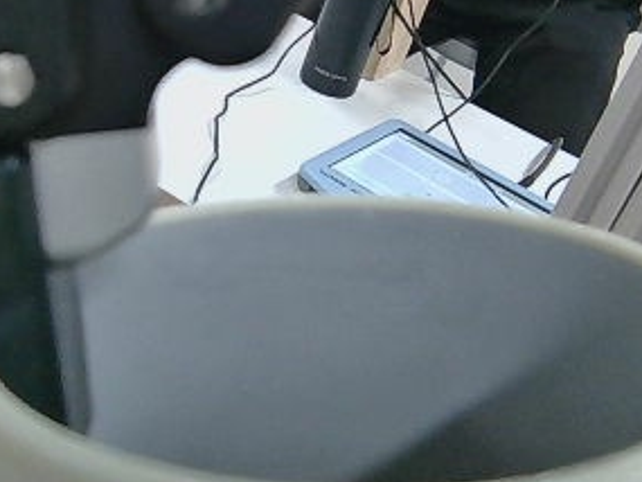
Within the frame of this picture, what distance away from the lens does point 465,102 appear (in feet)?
4.360

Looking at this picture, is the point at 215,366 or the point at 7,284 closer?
the point at 7,284

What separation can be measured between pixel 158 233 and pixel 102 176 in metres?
0.037

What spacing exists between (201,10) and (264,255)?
5.6cm

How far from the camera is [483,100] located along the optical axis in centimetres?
163.9

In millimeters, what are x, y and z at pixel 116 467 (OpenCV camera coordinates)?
(-16, 18, 82)

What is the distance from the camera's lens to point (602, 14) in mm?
1584

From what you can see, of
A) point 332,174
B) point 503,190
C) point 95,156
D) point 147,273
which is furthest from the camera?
point 503,190

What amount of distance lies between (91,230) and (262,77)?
110.6cm

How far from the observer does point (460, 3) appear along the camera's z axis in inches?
63.52

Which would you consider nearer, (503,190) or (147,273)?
(147,273)

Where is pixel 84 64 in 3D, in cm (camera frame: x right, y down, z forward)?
(-2.4, -1.8, 10.2)

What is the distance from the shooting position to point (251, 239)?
0.488ft

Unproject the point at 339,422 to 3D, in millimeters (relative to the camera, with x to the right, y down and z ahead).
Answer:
(2, 26, 156)

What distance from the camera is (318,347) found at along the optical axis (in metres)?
0.153

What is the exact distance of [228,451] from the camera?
154 mm

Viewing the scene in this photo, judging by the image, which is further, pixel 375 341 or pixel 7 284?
pixel 375 341

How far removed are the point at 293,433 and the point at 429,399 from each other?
20 mm

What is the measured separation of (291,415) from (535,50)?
1.506 metres

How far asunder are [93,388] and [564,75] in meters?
1.527

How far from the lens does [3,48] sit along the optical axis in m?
0.099

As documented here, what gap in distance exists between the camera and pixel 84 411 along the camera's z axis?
0.120m

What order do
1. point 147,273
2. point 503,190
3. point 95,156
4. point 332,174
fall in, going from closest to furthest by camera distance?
point 95,156 < point 147,273 < point 332,174 < point 503,190
